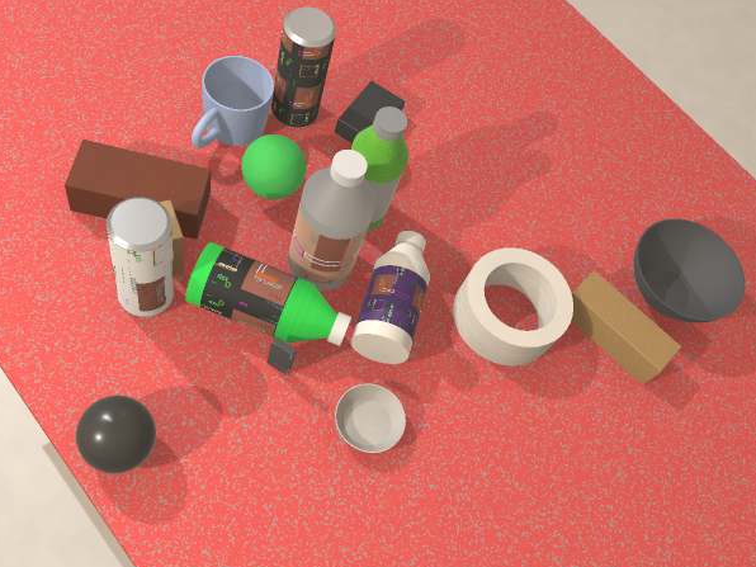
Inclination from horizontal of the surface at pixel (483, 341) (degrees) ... 90 deg
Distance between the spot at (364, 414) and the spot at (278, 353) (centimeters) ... 10.2 centimetres
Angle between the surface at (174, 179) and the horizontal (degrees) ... 0 deg
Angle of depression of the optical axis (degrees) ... 60 deg
